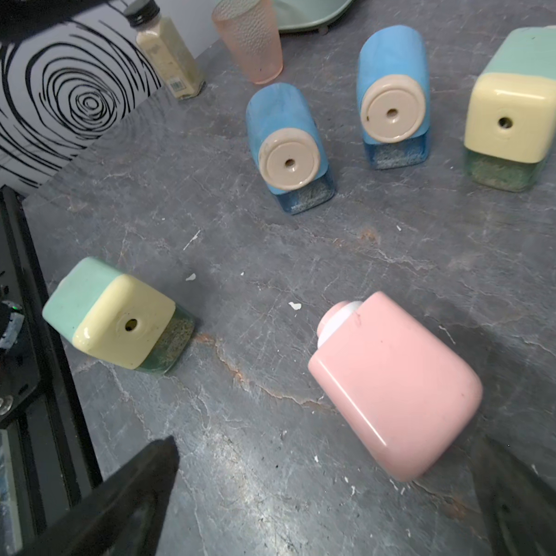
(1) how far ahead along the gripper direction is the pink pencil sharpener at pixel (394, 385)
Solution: 3.5 cm
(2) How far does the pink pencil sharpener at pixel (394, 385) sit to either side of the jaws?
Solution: right by 2.9 cm
